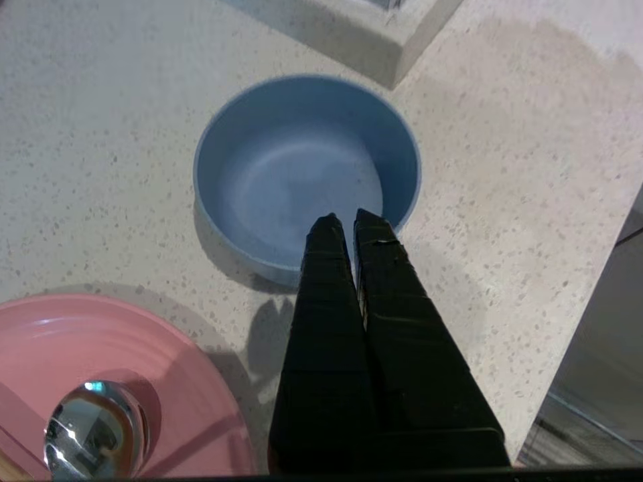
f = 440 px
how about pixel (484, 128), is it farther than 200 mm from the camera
yes
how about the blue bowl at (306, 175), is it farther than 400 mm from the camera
no
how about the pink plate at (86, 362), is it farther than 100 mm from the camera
yes
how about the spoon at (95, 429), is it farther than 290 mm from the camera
no
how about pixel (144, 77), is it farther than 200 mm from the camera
yes
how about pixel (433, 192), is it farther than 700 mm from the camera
no
